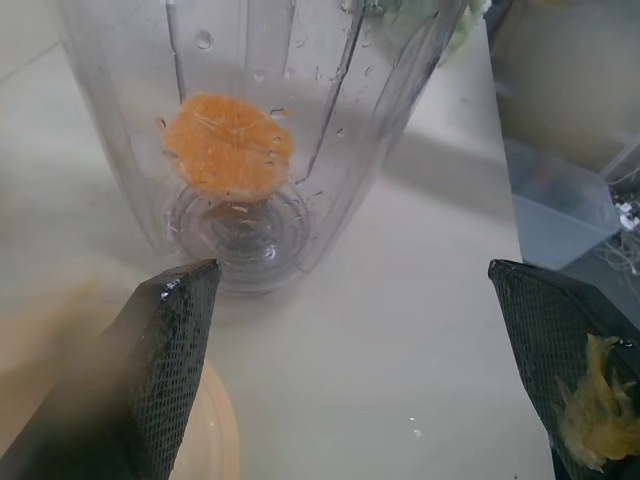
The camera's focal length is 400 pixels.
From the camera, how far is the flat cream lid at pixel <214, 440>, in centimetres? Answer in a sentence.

I'd say 14.8 centimetres.

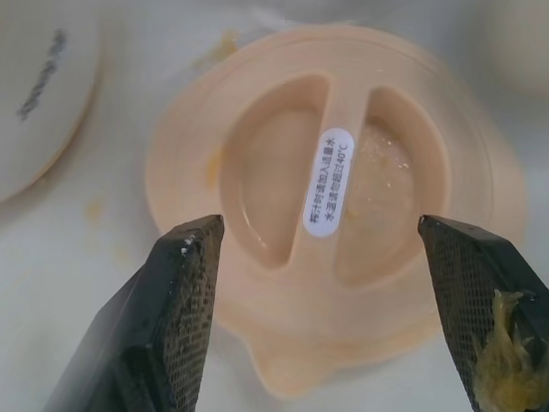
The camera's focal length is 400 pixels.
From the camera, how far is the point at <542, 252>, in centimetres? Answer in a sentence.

I'd say 13.1 centimetres.

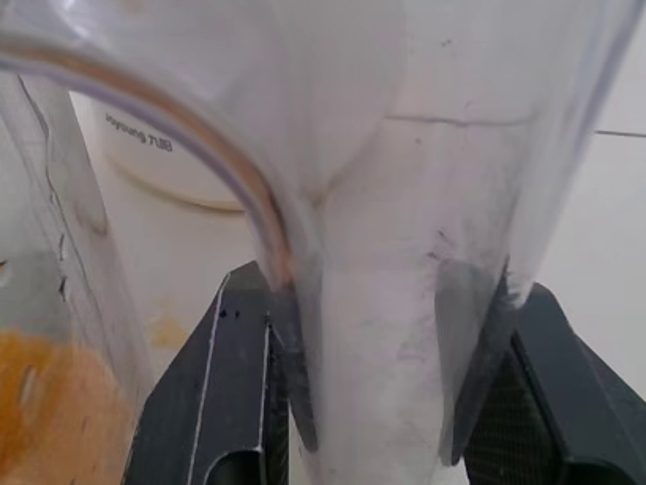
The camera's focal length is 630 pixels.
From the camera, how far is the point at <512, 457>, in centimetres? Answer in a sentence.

I'd say 6.8 centimetres.

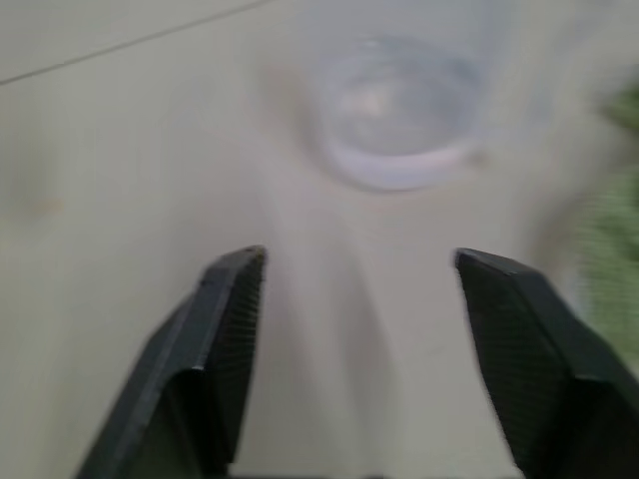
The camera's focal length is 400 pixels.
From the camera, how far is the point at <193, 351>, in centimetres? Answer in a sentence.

I'd say 6.0 centimetres.

